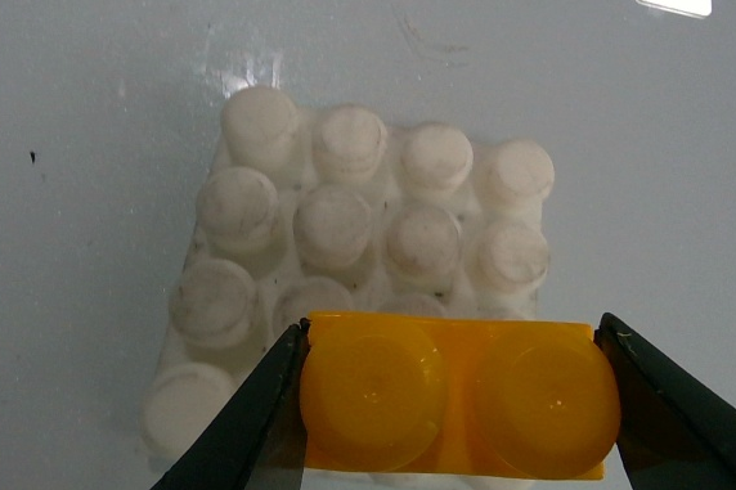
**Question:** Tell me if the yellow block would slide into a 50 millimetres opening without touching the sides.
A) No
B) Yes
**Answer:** B)

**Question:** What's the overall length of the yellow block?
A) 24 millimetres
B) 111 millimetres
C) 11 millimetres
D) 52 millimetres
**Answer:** D)

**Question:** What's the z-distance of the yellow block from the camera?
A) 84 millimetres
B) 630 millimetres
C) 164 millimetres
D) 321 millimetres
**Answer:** A)

